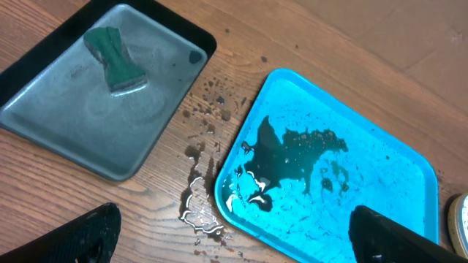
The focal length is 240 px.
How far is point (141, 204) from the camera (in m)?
0.302
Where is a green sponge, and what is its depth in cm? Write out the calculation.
Pixel: (126, 76)
Opposite edges: (98, 27), (132, 89)
Size in pixels = √((132 - 98)² + (89 - 27)²) = 71 px
Real size ≈ 10.8 cm
Distance from the camera = focal length × real size / size in pixels = 240 × 10.8 / 71 = 36.5 cm
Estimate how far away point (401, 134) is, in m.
0.526
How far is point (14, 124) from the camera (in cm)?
28.0
